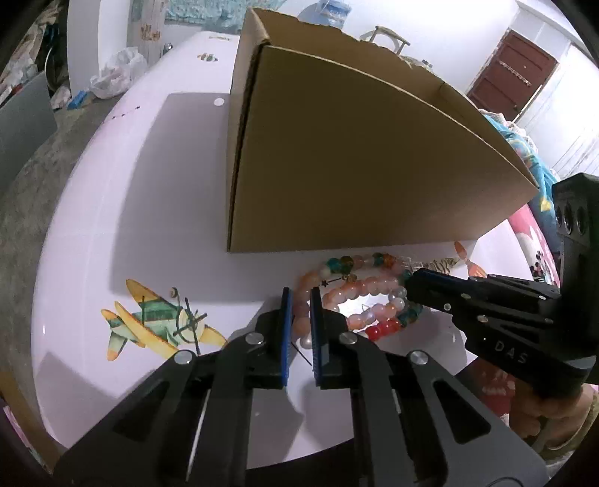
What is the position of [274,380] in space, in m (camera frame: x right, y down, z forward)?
(-0.008, 0.045, 0.063)

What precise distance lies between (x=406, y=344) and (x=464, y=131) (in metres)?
0.134

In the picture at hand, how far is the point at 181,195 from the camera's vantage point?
138 mm

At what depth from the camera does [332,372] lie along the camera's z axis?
65mm

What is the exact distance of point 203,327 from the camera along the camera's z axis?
10.4 centimetres

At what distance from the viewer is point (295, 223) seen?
0.383 feet

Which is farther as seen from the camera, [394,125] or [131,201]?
[131,201]

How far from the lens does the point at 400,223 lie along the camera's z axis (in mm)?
141

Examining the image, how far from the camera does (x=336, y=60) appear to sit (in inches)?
8.32

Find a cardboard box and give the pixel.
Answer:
(355,157)

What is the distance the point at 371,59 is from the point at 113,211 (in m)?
0.311

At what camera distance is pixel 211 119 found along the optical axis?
0.614 feet

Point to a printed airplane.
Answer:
[157,322]

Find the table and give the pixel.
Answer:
(149, 187)

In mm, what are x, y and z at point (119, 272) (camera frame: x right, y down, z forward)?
(-103, 19, 100)

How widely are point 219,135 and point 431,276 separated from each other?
20.2cm

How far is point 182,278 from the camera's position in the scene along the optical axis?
0.113 m

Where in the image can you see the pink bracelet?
(368, 286)

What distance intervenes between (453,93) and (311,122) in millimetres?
321

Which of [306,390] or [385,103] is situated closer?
[385,103]
